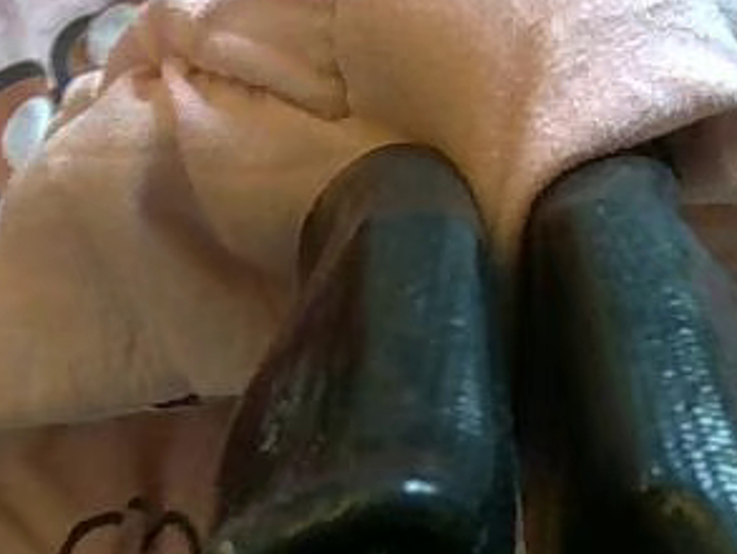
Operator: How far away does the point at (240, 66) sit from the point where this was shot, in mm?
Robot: 118 millimeters
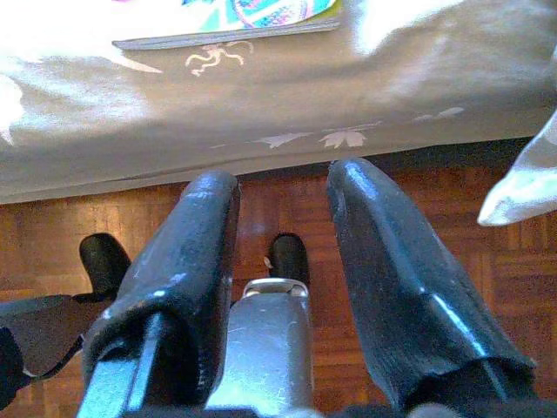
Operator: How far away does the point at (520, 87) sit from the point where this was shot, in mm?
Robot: 271 millimeters
